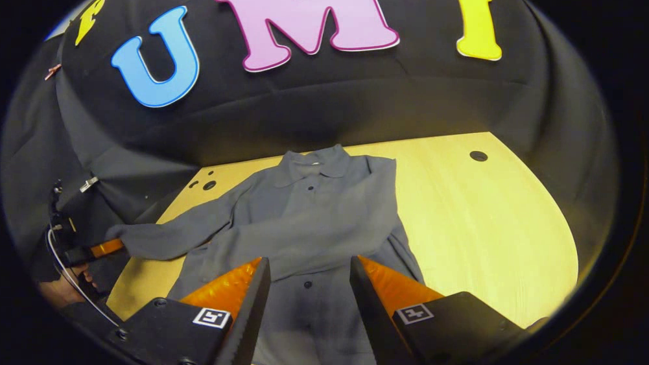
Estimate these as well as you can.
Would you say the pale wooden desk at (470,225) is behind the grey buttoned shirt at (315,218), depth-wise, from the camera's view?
No.

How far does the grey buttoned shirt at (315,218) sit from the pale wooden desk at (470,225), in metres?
Roughly 0.310 m in a straight line.

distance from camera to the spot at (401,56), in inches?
Roughly 14.7 in from the viewpoint.

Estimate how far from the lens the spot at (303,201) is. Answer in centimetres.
That's 48.8 cm.

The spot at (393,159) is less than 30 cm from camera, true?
No.

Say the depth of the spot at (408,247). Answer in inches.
That's 12.4 in.

